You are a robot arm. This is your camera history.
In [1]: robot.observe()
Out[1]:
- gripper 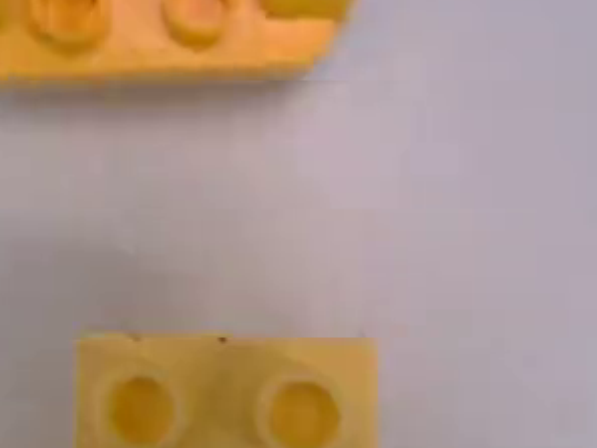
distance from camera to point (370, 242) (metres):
0.124
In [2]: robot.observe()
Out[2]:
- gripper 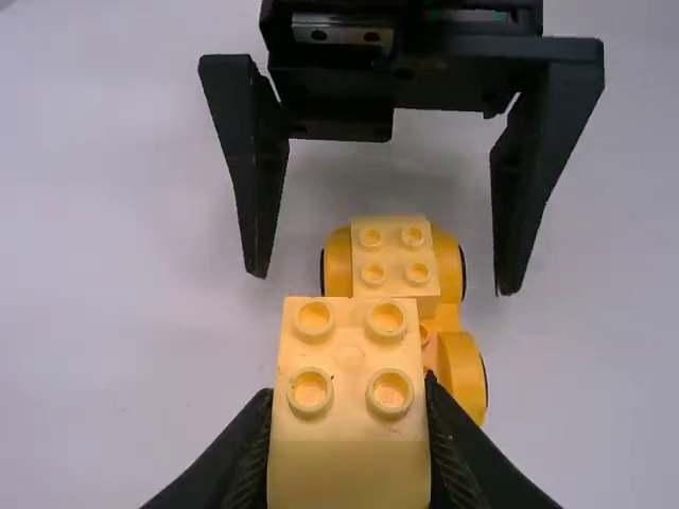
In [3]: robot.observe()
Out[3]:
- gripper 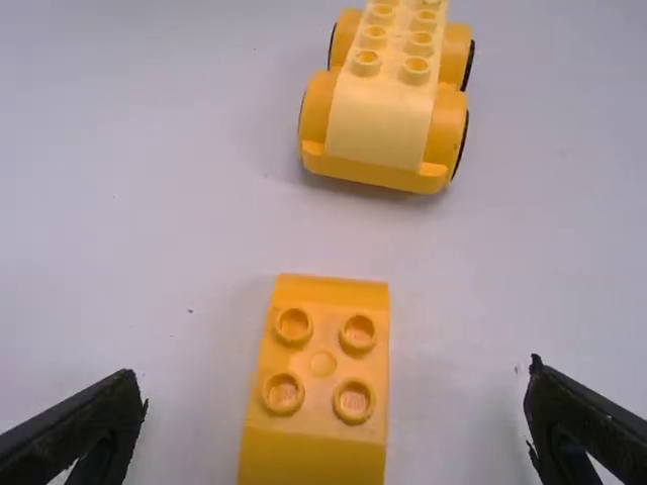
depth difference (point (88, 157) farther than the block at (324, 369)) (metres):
0.070
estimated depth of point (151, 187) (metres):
0.151
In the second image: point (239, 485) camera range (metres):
0.062
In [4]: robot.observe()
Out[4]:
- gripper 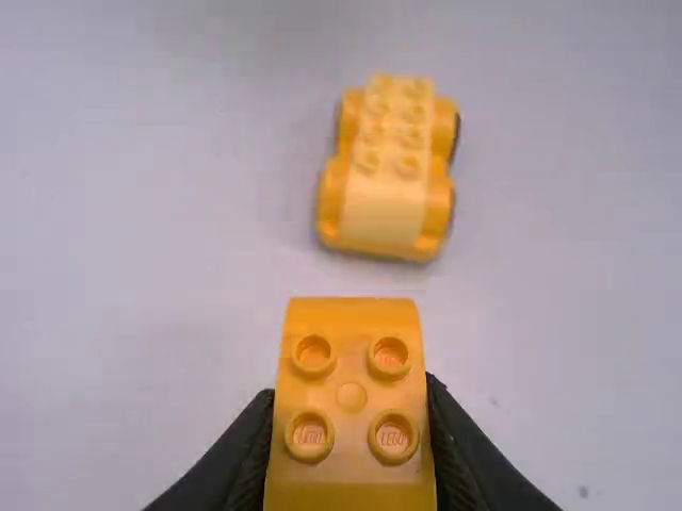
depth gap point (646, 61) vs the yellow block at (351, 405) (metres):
0.184
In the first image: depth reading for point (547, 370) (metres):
0.128
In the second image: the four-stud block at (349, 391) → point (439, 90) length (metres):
0.127
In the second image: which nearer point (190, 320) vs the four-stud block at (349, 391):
four-stud block at (349, 391)
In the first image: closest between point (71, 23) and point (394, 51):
point (71, 23)
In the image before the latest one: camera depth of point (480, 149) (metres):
0.166
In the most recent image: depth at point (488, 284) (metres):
0.187
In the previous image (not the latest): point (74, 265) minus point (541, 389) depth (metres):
0.044
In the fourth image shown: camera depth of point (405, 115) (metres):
0.185
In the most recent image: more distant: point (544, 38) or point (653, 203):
point (544, 38)
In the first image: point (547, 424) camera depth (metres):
0.128
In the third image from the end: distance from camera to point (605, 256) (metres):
0.200
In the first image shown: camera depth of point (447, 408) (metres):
0.126
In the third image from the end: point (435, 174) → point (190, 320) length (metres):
0.150
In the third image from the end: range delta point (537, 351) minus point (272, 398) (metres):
0.089
